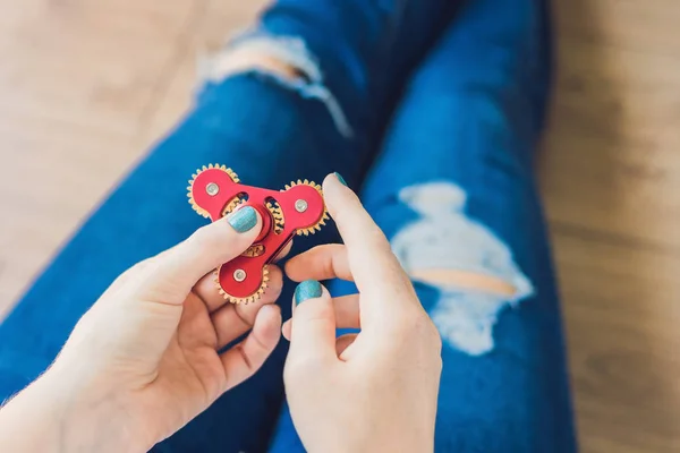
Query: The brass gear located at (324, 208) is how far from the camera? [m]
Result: 0.446 m
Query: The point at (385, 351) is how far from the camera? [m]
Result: 0.405 m
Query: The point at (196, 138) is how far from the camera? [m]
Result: 0.595 m
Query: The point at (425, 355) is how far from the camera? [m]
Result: 0.415 m
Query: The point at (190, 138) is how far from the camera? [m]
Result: 0.597 m
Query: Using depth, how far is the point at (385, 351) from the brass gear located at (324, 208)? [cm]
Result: 7.9 cm
